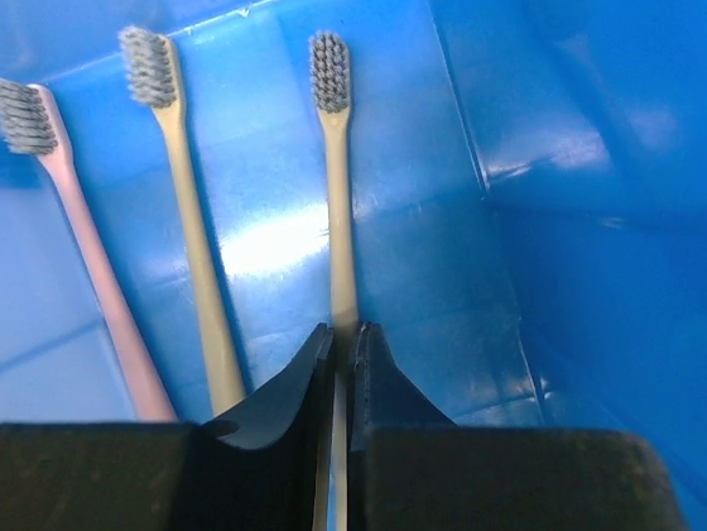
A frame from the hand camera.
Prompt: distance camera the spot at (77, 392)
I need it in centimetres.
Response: 14.1 cm.

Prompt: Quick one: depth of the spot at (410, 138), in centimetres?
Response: 14.1 cm.

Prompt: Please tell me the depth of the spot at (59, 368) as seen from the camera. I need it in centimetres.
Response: 13.8 cm.

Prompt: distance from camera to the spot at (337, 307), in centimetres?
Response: 14.6 cm.

